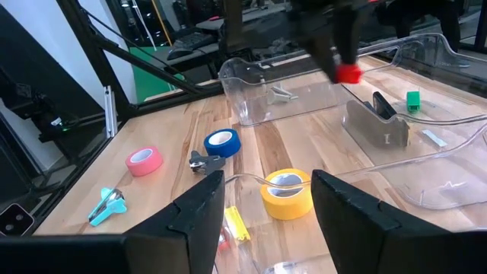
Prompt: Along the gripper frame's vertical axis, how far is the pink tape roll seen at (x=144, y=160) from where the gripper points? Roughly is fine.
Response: The gripper's vertical error to the pink tape roll seen at (x=144, y=160), expressed in its own frame, is 13 cm down.

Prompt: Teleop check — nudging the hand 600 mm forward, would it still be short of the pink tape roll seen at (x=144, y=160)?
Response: no

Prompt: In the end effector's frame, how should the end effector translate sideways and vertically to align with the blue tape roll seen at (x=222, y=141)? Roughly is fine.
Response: The alignment correction needed for the blue tape roll seen at (x=222, y=141) in the gripper frame is 6 cm left and 10 cm down.

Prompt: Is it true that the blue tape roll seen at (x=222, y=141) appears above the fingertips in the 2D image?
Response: Yes.

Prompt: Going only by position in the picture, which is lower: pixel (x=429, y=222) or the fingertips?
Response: In the picture, pixel (x=429, y=222) appears lower than the fingertips.

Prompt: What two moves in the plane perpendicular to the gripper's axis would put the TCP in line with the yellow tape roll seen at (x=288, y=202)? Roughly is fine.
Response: To line the gripper up with the yellow tape roll seen at (x=288, y=202) in its own frame, it should move 3 cm right and 10 cm down.

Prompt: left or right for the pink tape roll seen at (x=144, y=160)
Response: For the pink tape roll seen at (x=144, y=160), it's left.

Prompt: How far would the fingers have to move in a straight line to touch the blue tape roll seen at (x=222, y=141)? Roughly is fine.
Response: The blue tape roll seen at (x=222, y=141) is 34 cm away.

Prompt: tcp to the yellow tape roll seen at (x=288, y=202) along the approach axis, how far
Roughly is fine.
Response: Roughly 13 cm ahead of the tips.

